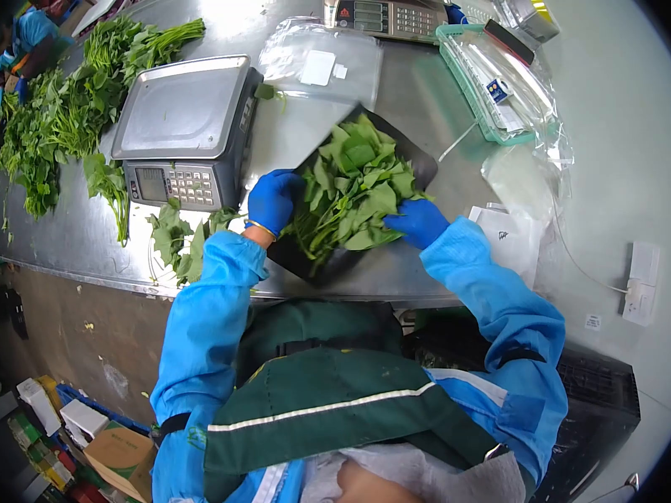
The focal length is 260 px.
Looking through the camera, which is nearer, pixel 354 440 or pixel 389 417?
pixel 354 440

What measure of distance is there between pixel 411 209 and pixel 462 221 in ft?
0.290

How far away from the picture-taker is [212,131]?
409 mm

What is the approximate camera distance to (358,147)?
40.5 cm

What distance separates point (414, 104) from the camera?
0.568 meters

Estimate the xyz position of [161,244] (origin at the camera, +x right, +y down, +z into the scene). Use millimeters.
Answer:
(-405, -16, 503)

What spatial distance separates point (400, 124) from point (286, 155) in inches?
10.59

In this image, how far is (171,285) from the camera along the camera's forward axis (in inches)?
20.84

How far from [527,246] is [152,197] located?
36.87 inches

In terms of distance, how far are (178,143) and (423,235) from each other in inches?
19.37

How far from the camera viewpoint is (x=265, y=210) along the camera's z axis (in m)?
0.374

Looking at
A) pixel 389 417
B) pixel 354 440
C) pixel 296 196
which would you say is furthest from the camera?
pixel 296 196

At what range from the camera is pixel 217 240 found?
0.339 m

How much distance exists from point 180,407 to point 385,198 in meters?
0.410

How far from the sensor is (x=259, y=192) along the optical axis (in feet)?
1.259

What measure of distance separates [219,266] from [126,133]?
42.1 centimetres

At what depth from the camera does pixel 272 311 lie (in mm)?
431

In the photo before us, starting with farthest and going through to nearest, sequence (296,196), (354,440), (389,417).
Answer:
(296,196), (389,417), (354,440)

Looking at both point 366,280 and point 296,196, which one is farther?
point 366,280

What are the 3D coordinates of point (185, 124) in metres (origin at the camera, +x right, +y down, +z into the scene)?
(-0.299, -0.256, 0.406)

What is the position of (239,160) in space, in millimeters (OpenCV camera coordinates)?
(-197, -187, 481)

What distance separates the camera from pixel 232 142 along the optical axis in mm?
441
